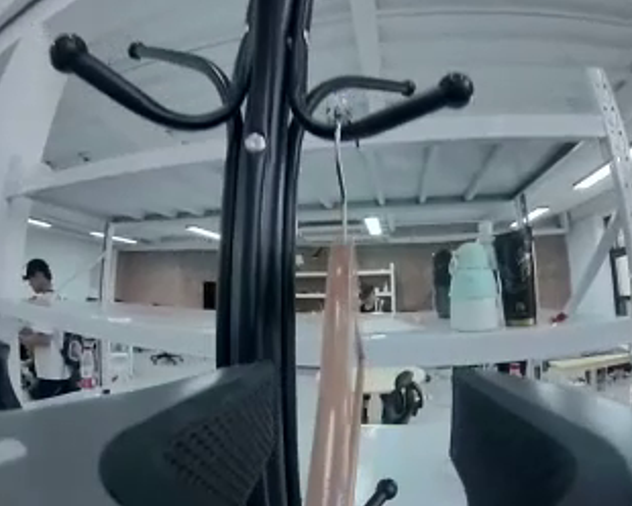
From the lens, the surface at [96, 135] is about 101.2 in away.
Looking through the camera, the surface at [359, 194] is about 41.8 in away.
The camera sees the surface at [259, 305] at a depth of 7.3 in.
Comparing the surface at [580, 119] and the surface at [261, 117], the more distant object is the surface at [580, 119].
The distance between the lens and the surface at [608, 331] is 15.7 in.
The Euclidean distance from the surface at [580, 119] to the surface at [261, 117] measures 26.4 in.
